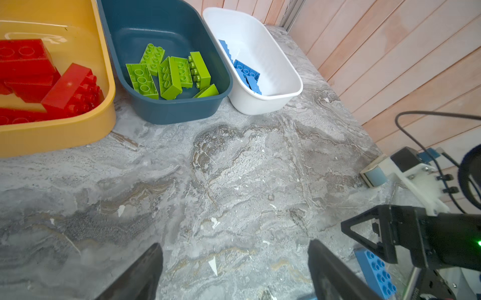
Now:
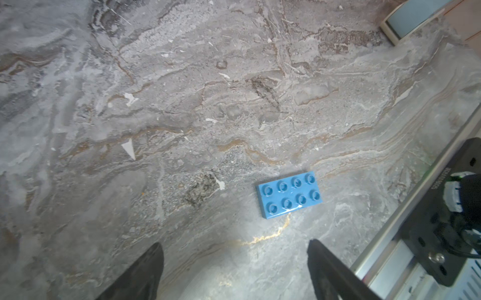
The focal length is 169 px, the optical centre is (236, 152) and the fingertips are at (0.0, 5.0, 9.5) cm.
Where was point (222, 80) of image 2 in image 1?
[271, 209]
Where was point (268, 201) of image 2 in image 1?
out of view
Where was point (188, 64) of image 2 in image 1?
[251, 196]
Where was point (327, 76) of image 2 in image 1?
[334, 209]
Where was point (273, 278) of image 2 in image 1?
out of view
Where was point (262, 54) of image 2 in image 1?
[294, 190]
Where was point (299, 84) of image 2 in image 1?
[318, 214]
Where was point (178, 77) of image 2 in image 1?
[245, 206]
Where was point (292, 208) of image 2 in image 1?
out of view
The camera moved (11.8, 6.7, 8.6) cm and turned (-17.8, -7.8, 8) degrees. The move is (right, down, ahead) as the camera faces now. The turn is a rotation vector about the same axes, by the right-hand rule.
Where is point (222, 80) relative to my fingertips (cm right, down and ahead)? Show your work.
Same point in image 1: (271, 209)
Lens distortion: small
With the camera's turn undone = (271, 209) rotated by (17.8, 7.8, -8) degrees = (298, 149)
Parallax in x = 298 - 222 = 76 px
Pixels from centre = 298 - 236 = 62 px
Depth = (focal length * move right - pixels from centre * move ahead) / parallax = (169 * 11.8 - 62 * 8.6) / 76 = (1994.2 - 533.2) / 76 = 1461 / 76 = 19.2 cm
Right of the camera ~ -1.6 cm
Down from the camera ~ -7.7 cm
Offset = (right, down, depth) - fingertips = (-1.6, -7.7, 19.2) - (0.0, 5.0, 9.5) = (-1.6, -12.7, 9.7) cm
Would the fingertips close on that exact spot? no
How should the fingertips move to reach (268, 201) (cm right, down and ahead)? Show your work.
Same point in image 1: out of view, so can't triangulate
Depth ~ 16.4 cm
Right of the camera ~ 3.1 cm
Down from the camera ~ 4.4 cm
Offset = (right, down, depth) - fingertips = (3.1, 4.4, 16.4) - (0.0, 5.0, 9.5) = (3.1, -0.6, 6.9) cm
Would the fingertips close on that exact spot? no
